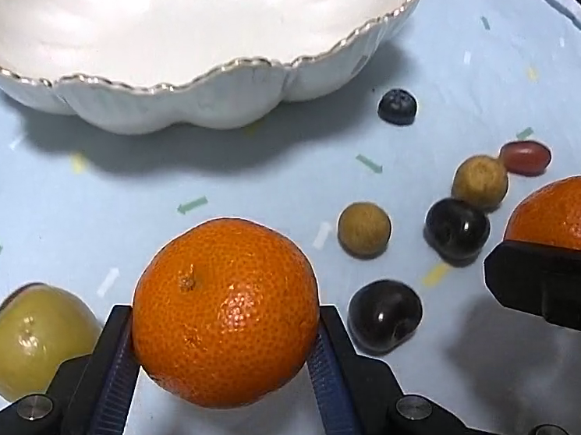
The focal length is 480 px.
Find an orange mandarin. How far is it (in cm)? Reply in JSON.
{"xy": [227, 311], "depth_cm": 9.9}
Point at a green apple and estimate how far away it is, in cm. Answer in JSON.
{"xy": [30, 344], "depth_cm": 14.6}
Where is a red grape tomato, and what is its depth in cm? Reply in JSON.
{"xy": [526, 157], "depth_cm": 21.5}
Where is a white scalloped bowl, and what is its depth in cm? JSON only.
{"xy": [198, 102], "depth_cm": 19.8}
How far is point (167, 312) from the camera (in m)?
0.102
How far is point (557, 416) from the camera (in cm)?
14.3
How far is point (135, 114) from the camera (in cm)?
20.5
